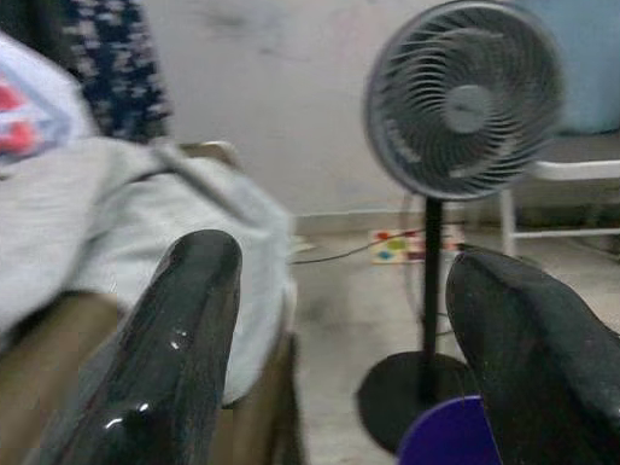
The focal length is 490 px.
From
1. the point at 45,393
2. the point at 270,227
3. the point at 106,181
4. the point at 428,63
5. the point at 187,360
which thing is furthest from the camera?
the point at 428,63

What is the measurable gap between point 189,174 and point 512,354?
336mm

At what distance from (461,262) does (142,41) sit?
4.283 feet

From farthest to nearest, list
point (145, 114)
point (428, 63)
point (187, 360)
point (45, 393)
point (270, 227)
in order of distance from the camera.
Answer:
1. point (145, 114)
2. point (428, 63)
3. point (270, 227)
4. point (45, 393)
5. point (187, 360)

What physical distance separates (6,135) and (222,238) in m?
0.338

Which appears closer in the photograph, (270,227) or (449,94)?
(270,227)

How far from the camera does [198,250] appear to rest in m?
0.089

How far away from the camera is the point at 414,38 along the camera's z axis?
0.630 meters

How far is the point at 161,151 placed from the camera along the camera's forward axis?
383 millimetres

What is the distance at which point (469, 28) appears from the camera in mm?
628

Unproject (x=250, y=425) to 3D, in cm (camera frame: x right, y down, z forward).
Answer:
(-4.8, 15.5, 38.9)

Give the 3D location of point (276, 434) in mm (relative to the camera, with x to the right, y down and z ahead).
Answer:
(-36, 220, 529)

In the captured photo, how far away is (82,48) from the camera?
94.9 cm

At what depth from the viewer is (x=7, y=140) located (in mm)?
355

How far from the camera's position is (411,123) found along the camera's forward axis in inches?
26.58

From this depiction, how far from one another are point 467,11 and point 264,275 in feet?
1.509

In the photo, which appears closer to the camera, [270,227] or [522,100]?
[270,227]

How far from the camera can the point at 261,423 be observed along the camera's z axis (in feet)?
1.355

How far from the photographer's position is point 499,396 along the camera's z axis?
0.079 m

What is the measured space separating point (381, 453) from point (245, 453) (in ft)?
2.270

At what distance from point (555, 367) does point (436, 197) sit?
25.86 inches

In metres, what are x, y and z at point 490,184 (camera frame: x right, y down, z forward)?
(0.256, -0.068, 0.688)

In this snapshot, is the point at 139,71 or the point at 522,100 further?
the point at 139,71
